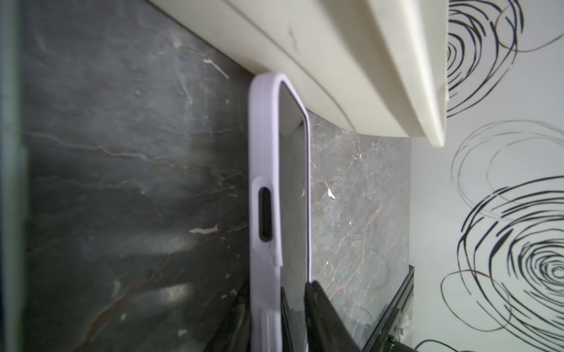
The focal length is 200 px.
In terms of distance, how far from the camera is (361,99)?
0.096 metres

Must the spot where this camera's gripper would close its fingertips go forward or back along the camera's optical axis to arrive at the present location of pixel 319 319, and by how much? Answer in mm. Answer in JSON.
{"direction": "back", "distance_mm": 24}

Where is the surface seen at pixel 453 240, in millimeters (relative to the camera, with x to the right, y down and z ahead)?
(423, 142, 478)

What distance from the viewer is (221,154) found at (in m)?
0.099

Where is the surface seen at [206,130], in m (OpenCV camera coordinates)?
(-0.035, -0.021, 0.093)

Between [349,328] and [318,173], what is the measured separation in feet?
0.577

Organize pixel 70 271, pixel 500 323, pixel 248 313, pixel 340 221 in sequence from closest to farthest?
pixel 70 271 < pixel 248 313 < pixel 340 221 < pixel 500 323

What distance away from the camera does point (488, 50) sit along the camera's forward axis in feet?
1.494

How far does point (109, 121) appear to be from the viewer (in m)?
0.067

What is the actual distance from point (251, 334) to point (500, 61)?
0.695m

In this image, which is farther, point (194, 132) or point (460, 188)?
point (460, 188)

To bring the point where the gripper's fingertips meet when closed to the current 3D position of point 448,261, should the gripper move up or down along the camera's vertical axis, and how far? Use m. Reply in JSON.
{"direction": "down", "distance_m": 0.141}

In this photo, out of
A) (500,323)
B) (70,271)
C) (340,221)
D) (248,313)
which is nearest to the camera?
(70,271)

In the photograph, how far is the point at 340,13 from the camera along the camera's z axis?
4.8cm

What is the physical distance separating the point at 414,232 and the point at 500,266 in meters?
0.161

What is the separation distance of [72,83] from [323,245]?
0.580ft

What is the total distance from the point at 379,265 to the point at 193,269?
0.299 meters

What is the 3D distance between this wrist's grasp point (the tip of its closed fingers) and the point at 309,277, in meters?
0.063

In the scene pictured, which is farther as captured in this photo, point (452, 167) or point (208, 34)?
point (452, 167)

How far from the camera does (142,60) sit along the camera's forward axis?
0.243ft

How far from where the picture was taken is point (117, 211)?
69 mm

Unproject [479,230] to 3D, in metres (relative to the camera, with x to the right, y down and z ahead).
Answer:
(0.457, 0.111, 0.449)

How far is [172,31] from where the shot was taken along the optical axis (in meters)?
0.082

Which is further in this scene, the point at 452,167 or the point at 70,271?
the point at 452,167

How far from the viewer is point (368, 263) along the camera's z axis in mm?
265

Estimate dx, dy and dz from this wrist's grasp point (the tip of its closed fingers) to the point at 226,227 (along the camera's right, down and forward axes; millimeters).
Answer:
(-28, -27, 6)

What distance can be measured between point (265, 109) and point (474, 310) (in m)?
0.663
